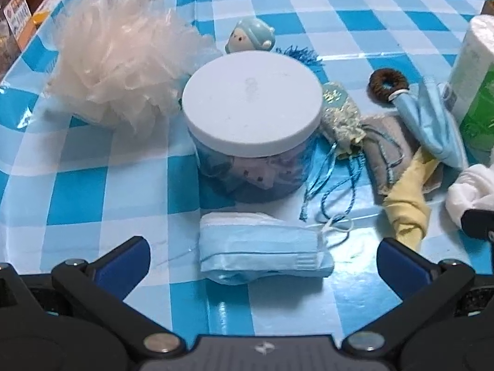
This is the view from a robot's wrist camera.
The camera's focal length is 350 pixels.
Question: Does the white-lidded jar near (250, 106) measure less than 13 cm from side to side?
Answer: Yep

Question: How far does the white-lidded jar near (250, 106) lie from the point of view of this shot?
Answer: 22.9 cm

